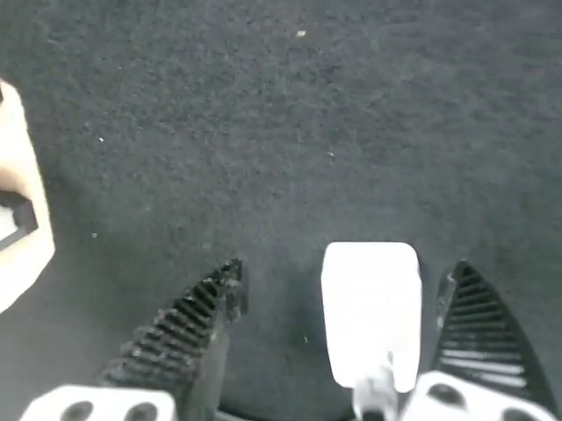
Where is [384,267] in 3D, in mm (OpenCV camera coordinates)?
(36, 21, 134)

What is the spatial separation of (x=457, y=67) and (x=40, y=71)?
0.427 feet

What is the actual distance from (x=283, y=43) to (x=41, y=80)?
0.271 ft

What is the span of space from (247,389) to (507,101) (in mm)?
154

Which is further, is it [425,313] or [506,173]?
[425,313]

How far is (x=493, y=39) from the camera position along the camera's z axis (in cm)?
10.6

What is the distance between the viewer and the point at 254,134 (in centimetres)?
12.9

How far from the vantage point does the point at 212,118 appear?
0.129 meters

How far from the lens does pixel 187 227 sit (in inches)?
5.88

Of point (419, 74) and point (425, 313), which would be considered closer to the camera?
point (419, 74)

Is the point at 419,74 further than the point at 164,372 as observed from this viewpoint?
Yes

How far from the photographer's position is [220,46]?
0.119 m

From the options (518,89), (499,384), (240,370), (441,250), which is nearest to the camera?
(499,384)

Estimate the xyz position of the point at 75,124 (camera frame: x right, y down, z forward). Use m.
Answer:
(-0.070, -0.028, 0.139)

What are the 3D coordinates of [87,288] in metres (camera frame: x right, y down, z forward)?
(-0.081, 0.036, 0.172)

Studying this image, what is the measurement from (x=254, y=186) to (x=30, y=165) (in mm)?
85

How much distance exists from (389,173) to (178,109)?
2.79 inches

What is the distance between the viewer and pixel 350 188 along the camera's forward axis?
131 mm

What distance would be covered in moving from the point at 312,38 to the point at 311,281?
0.085 metres

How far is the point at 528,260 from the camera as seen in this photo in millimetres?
131

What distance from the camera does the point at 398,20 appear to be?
10.8 centimetres

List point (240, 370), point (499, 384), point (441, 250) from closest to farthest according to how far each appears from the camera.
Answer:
1. point (499, 384)
2. point (441, 250)
3. point (240, 370)

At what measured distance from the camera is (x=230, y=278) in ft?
0.388
